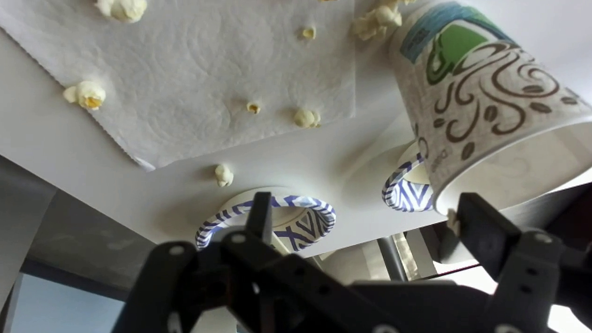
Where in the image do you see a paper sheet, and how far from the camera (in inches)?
<192, 82>, 9 inches
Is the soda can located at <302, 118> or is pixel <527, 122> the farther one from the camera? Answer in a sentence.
I don't see any soda can in this image.
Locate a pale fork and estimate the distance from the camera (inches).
I don't see the pale fork anywhere in the frame.
